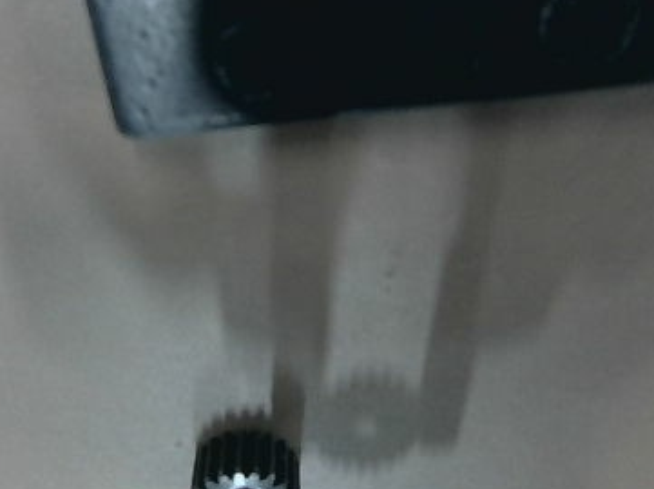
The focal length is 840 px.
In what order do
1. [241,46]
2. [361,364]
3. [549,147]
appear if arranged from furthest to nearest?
[361,364] > [549,147] > [241,46]

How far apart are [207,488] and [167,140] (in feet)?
0.224

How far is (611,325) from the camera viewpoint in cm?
15.6

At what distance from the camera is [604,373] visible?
16.2 centimetres

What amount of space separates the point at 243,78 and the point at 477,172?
0.143 feet

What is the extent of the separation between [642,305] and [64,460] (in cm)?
11.6

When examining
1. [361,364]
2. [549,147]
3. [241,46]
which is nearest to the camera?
[241,46]

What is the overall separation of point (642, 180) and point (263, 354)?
7.2 centimetres

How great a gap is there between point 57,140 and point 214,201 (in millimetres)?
27

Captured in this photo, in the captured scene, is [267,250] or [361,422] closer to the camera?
[267,250]

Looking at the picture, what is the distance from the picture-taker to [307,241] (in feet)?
0.470

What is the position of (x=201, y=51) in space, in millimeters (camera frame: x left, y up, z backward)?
(17, 26, -114)

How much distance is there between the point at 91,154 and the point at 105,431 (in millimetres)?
61

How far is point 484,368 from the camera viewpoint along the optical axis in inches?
6.30

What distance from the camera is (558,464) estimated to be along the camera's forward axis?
0.572 feet

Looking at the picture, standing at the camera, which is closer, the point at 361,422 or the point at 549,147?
the point at 549,147

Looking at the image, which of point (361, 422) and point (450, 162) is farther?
point (361, 422)

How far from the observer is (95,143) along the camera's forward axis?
132mm

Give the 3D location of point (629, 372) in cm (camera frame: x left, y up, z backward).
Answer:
(-5.8, -2.4, -16.2)

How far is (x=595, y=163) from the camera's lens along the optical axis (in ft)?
0.454

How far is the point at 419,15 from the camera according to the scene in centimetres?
11.3

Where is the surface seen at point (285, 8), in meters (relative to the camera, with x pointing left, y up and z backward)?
(0.006, 0.031, -0.112)

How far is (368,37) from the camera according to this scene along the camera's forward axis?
11.4cm
